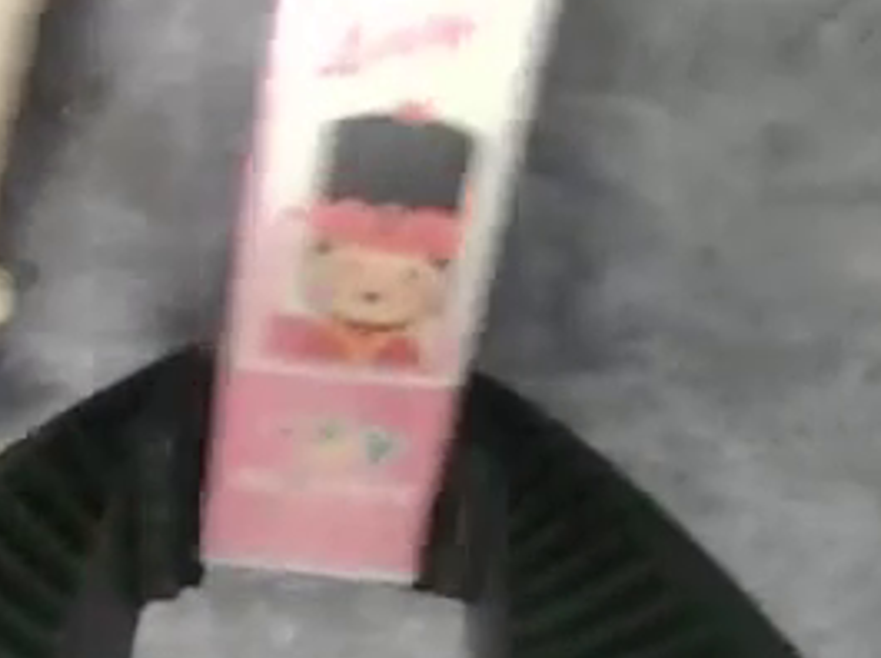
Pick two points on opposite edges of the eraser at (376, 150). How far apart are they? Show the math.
Actual span ~ 1.7 cm
Opposite edges: (253, 129), (515, 175)
Span in pixels = sqrt((515 - 253)**2 + (175 - 129)**2) = 266 px
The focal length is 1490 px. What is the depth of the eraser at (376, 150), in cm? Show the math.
Depth = focal length * actual span / span in pixels = 1490 * 1.7 / 266 = 9.5 cm
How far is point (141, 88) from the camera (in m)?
0.107
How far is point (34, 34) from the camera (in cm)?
10.6
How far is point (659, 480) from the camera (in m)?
0.122
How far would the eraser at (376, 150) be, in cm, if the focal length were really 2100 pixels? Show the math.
Depth = focal length * actual span / span in pixels = 2100 * 1.7 / 266 = 13.4 cm
